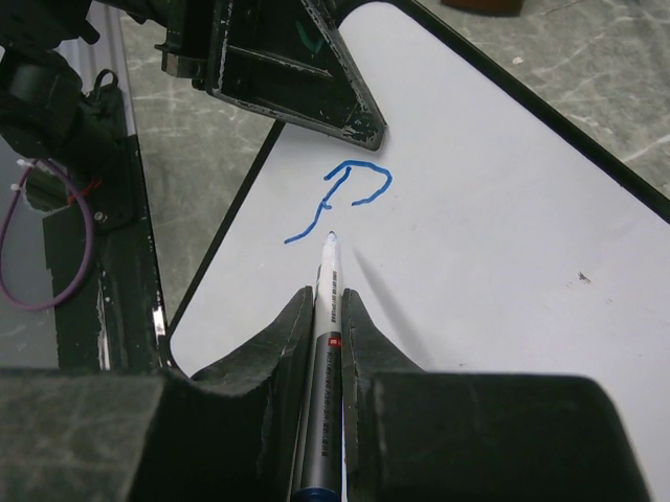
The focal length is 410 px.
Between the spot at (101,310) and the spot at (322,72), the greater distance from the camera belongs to the spot at (101,310).
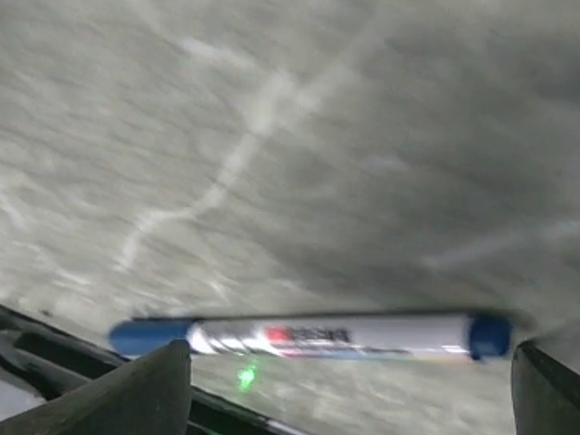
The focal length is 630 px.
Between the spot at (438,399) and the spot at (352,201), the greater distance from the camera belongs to the spot at (438,399).
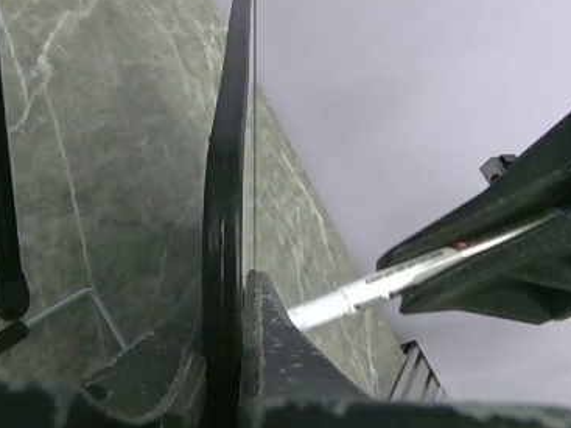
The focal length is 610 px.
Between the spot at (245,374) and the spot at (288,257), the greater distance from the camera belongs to the spot at (288,257).
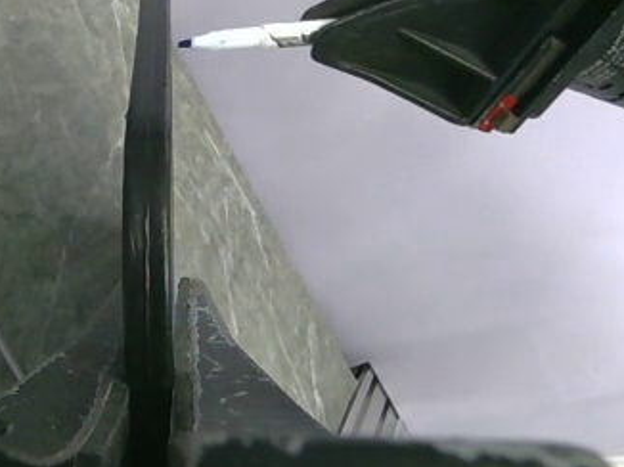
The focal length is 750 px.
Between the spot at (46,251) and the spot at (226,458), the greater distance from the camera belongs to the spot at (46,251).
